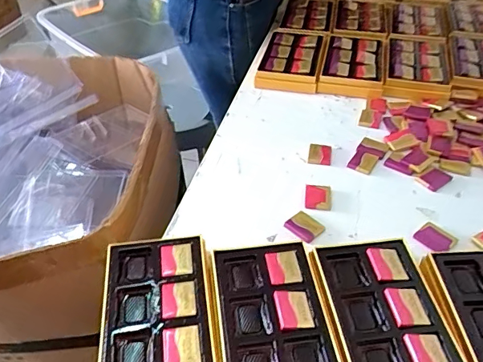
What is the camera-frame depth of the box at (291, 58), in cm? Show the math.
Edges: (261, 58), (321, 65)
True size across the line of sight: about 10.9 cm
Apparent size = sqrt((321 - 261)^2 + (65 - 58)^2) = 60 px
Focal length: about 460 px
Distance from the camera = focal length * true size / apparent size = 460 * 10.9 / 60 = 83.6 cm
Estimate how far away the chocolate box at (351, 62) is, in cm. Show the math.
Edges: (320, 67), (384, 67)
True size across the line of sight: about 11.0 cm
Apparent size = 384 - 320 = 64 px
Distance from the camera = focal length * true size / apparent size = 460 * 11.0 / 64 = 79.1 cm
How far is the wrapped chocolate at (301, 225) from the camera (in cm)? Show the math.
Edges: (290, 217), (317, 237)
True size across the line of sight: about 4.0 cm
Apparent size = sqrt((317 - 290)^2 + (237 - 217)^2) = 34 px
Distance from the camera = focal length * true size / apparent size = 460 * 4.0 / 34 = 54.1 cm
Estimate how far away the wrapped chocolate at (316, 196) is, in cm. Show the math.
Edges: (304, 197), (331, 197)
True size across the line of sight: about 3.4 cm
Apparent size = 331 - 304 = 27 px
Distance from the camera = focal length * true size / apparent size = 460 * 3.4 / 27 = 57.9 cm
